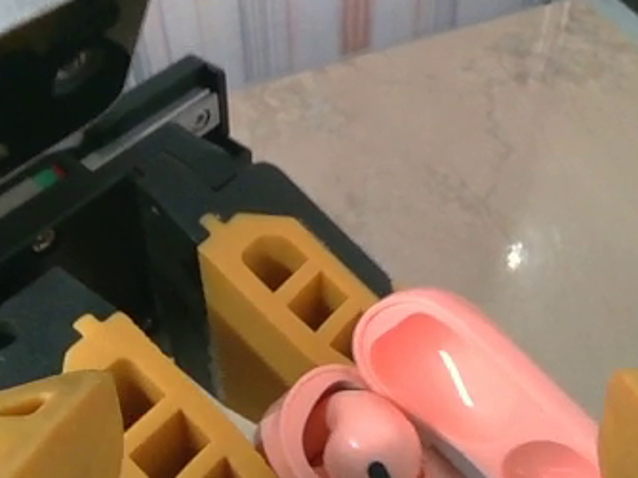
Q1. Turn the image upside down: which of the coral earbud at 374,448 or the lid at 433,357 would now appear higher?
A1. the coral earbud

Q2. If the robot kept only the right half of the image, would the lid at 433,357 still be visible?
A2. yes

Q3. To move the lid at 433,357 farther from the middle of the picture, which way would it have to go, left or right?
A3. right

